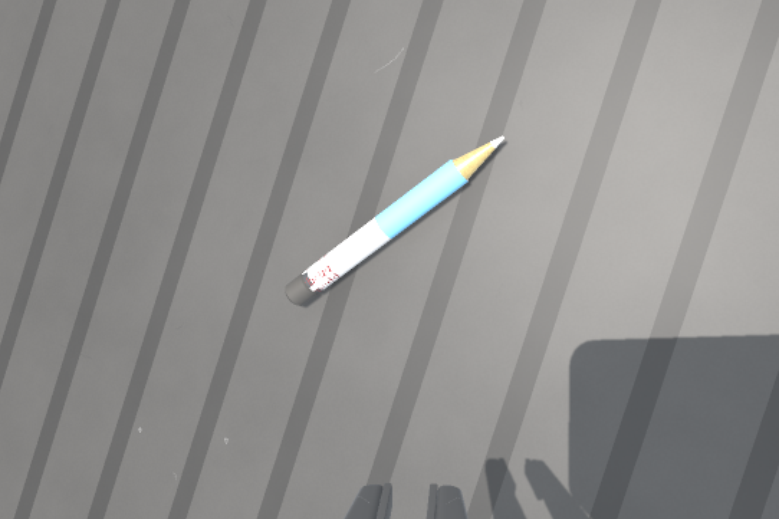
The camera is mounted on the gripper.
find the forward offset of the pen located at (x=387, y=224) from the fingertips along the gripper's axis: 4 inches
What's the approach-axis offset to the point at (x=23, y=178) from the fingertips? 7 inches
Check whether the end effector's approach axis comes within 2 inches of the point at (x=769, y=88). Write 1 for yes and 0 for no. 0
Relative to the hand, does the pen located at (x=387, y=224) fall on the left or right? left
